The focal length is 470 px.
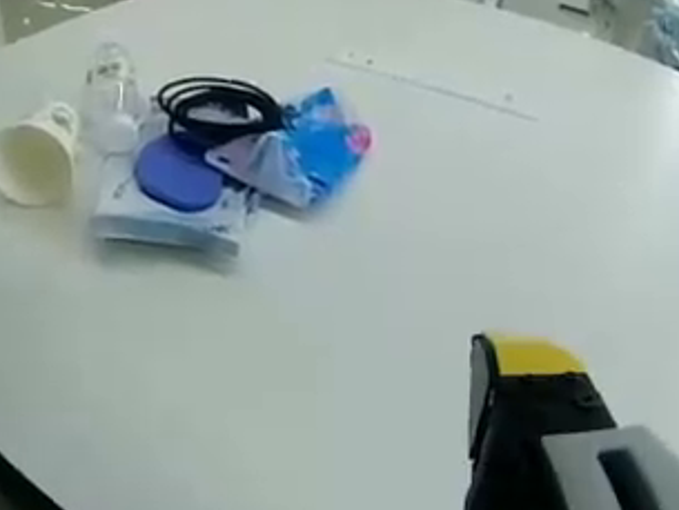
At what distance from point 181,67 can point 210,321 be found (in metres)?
0.389

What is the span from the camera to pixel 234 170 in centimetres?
35.8

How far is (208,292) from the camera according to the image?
290 mm

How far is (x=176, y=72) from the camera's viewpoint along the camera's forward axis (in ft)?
1.691

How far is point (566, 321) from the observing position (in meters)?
0.315

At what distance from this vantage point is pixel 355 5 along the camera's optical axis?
0.830 meters

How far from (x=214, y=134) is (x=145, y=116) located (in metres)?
0.093

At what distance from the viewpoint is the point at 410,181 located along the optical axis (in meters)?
0.412

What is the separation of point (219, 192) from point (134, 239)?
77 millimetres

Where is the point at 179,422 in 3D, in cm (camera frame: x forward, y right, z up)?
(22.4, -7.6, -9.0)

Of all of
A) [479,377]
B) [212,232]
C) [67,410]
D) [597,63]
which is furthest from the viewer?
[597,63]

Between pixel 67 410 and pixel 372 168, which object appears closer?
pixel 67 410

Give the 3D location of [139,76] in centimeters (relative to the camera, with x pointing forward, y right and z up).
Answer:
(49.6, -23.8, 21.2)

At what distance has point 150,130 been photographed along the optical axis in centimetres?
39.3

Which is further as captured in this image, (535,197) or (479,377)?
(535,197)

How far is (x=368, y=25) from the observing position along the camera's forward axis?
0.736m

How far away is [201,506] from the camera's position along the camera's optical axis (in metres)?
0.195

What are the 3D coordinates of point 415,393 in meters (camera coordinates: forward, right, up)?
(0.263, 0.047, -0.080)

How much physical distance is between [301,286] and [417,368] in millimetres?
94

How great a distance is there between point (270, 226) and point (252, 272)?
5.0 centimetres

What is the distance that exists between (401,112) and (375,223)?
202 millimetres

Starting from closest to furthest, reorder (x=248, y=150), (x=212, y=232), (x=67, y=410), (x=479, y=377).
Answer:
1. (x=479, y=377)
2. (x=67, y=410)
3. (x=212, y=232)
4. (x=248, y=150)

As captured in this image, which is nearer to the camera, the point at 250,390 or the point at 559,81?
the point at 250,390
